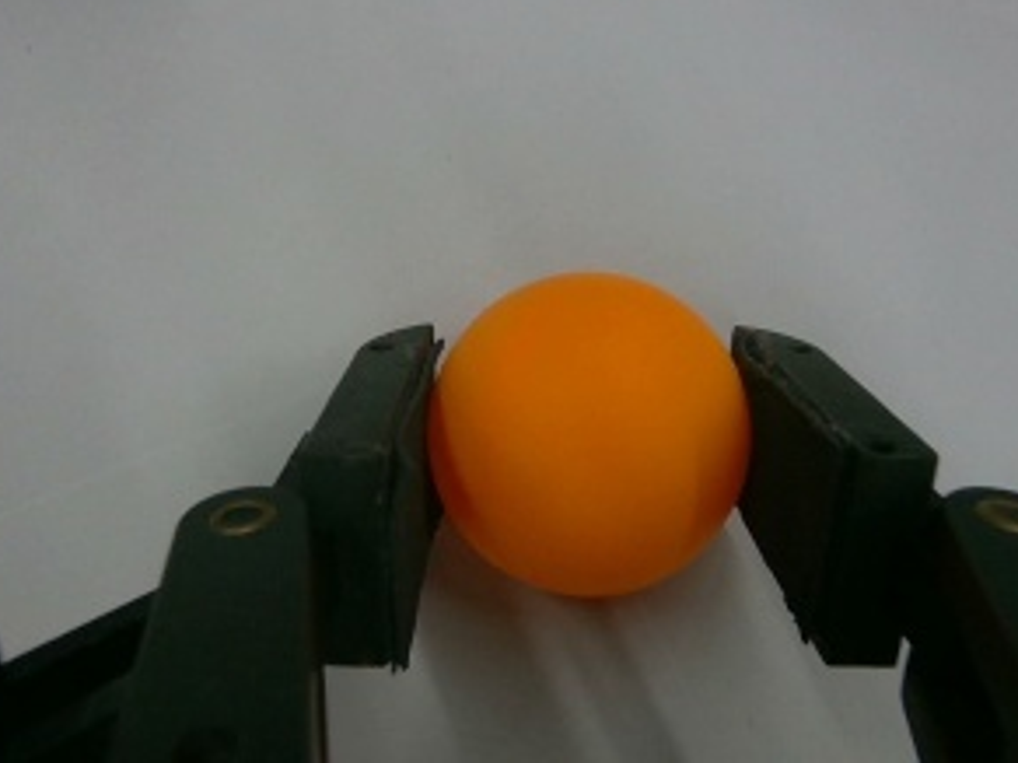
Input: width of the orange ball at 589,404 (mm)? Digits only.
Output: 32
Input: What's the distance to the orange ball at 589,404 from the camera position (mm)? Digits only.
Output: 68
